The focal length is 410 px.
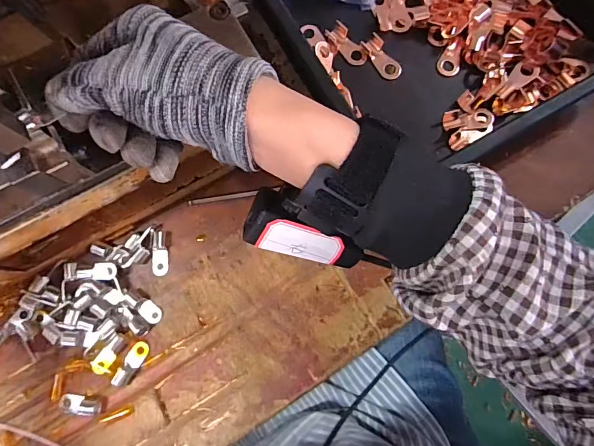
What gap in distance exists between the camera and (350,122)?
188 millimetres

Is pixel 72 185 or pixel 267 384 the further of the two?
pixel 267 384

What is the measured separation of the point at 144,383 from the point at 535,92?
1.270ft

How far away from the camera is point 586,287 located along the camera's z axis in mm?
184

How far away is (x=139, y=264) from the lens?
33.1 centimetres

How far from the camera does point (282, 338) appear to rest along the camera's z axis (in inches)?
12.53

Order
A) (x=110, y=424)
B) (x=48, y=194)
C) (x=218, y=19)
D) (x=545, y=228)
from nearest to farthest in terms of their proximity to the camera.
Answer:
(x=545, y=228) < (x=48, y=194) < (x=218, y=19) < (x=110, y=424)

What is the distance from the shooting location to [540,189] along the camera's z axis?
1.095ft

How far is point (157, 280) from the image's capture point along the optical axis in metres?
0.33

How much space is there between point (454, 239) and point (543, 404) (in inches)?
3.92

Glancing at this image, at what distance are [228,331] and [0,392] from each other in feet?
0.56

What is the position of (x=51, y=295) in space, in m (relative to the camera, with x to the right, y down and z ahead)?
(-0.185, 0.054, 0.318)

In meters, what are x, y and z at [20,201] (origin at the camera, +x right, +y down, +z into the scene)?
(-0.157, -0.012, 0.236)

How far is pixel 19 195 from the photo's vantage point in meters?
0.23

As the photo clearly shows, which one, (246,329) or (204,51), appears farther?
(246,329)

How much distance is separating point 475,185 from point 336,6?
10.33 inches

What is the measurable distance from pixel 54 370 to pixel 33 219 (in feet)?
0.43

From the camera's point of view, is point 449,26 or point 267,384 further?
point 449,26

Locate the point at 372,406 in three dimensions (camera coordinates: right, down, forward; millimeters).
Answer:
(83, 200, 467)

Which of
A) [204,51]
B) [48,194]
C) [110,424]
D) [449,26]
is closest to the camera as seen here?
[204,51]

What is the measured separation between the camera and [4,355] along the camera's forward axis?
32.2 centimetres

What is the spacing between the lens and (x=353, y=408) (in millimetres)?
468

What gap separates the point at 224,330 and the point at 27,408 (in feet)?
0.50
